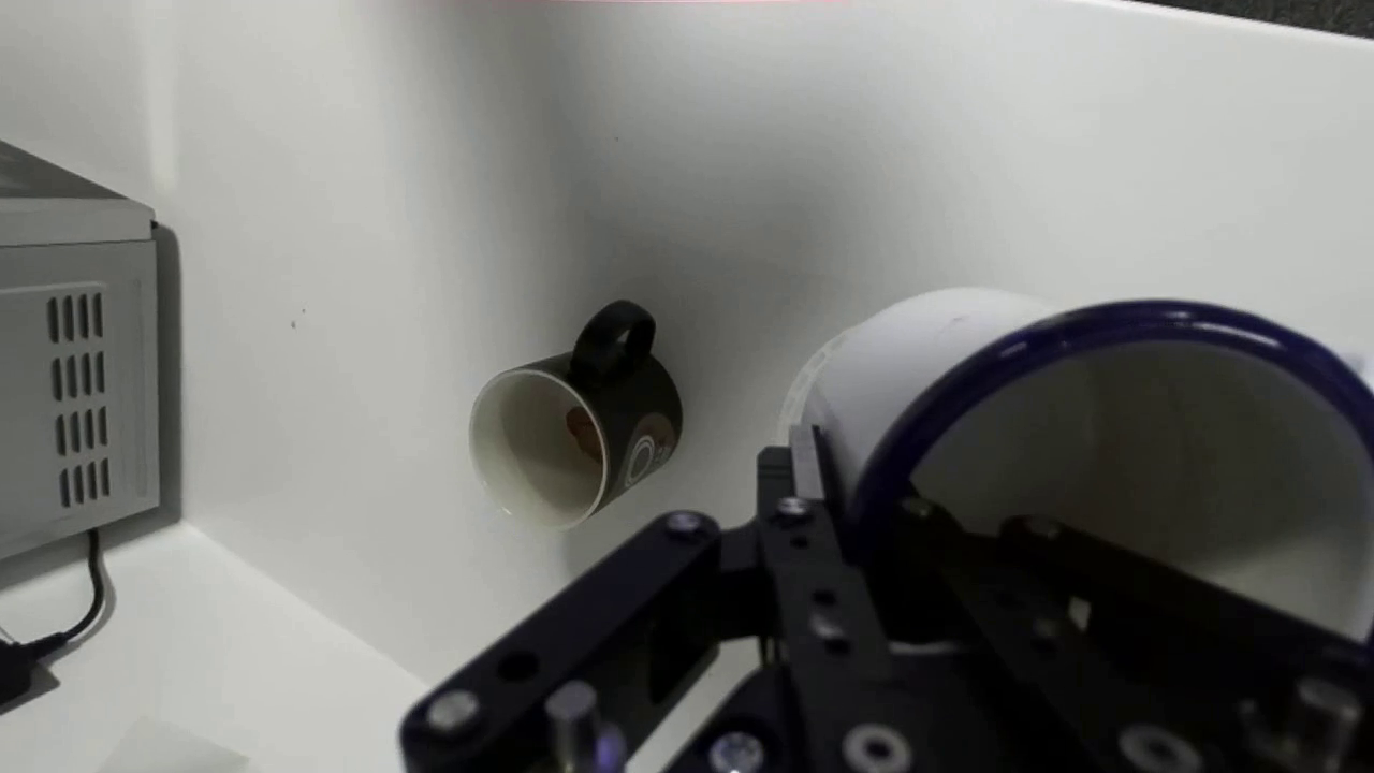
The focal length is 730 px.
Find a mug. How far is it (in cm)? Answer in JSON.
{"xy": [574, 431], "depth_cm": 47.1}
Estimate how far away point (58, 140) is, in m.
0.676
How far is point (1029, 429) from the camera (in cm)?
20.0
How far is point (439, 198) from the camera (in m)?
0.492
